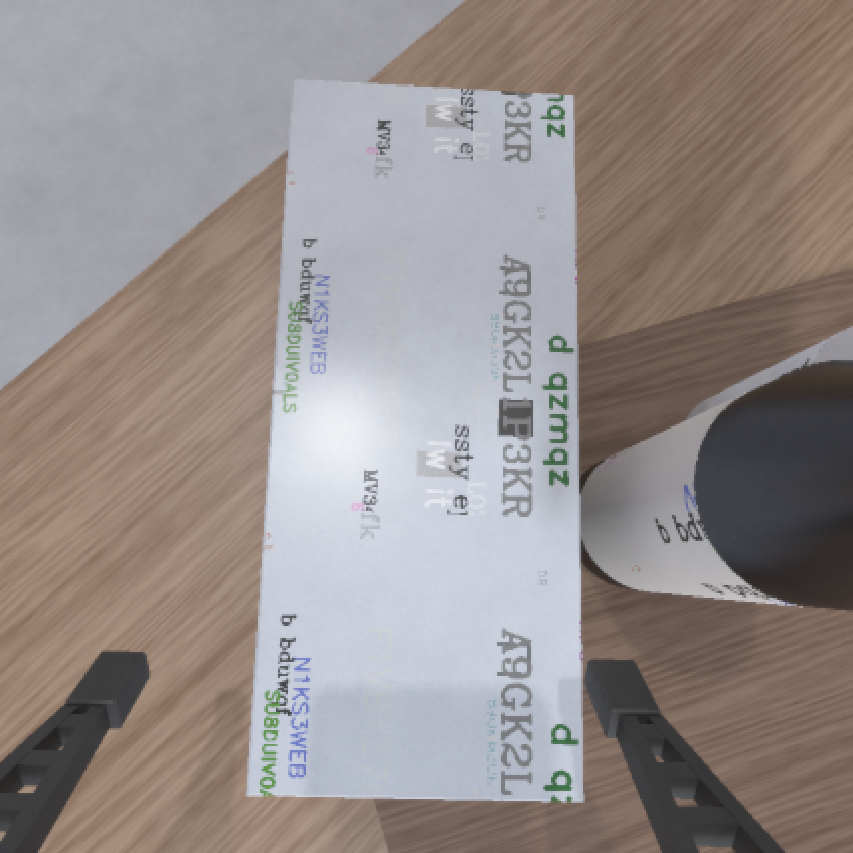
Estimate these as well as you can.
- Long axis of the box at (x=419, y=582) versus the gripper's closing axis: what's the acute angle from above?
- 89 degrees
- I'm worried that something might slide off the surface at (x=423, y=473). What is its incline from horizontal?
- 0 degrees
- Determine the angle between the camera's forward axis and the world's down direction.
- 14 degrees
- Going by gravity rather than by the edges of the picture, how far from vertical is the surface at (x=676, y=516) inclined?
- 0 degrees
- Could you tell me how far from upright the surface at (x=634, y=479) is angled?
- 0 degrees
